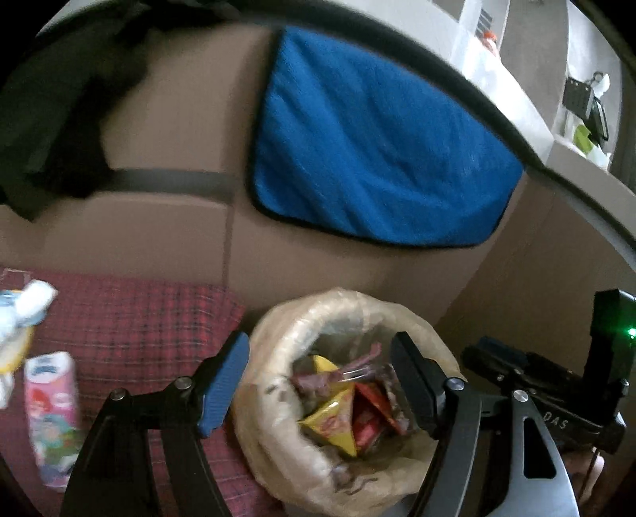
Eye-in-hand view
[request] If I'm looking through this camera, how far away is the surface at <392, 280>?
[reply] 32.3 centimeters.
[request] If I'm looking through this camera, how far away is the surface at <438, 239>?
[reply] 27.5 centimeters.
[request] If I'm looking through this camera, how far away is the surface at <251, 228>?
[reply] 21.9 centimeters.
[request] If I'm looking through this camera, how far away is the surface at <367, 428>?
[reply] 20.2 centimeters.
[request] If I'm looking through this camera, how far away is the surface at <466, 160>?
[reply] 21.2 centimeters.
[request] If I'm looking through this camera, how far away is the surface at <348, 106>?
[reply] 15.7 centimeters.
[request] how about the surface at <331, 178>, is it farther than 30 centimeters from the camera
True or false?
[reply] False.
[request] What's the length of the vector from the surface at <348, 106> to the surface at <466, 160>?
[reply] 15.0 centimeters.
